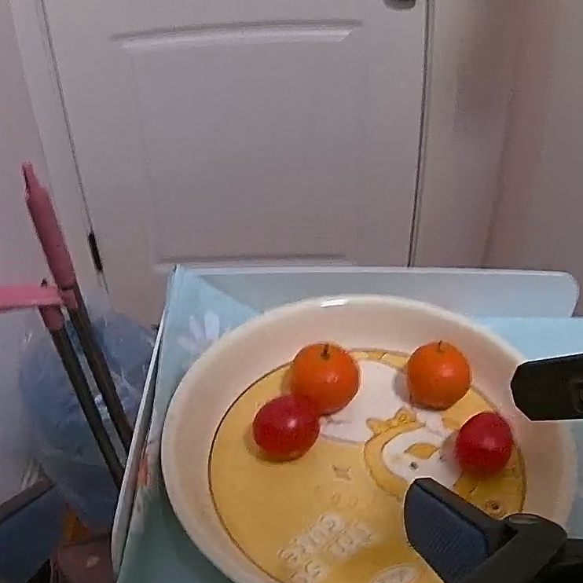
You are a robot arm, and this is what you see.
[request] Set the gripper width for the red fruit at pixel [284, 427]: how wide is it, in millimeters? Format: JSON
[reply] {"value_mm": 33}
